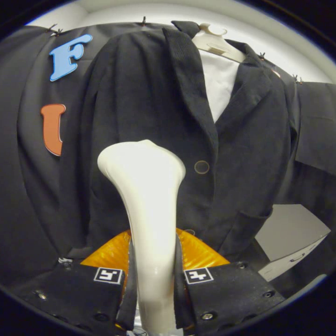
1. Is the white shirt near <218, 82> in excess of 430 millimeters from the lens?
No
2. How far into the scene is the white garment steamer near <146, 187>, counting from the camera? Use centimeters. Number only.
11.9
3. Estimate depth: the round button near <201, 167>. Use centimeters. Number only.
19.0
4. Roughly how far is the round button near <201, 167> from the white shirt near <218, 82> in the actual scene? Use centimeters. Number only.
16.0
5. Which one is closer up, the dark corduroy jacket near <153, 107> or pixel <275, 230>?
dark corduroy jacket near <153, 107>
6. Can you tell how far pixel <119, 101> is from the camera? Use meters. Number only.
0.166
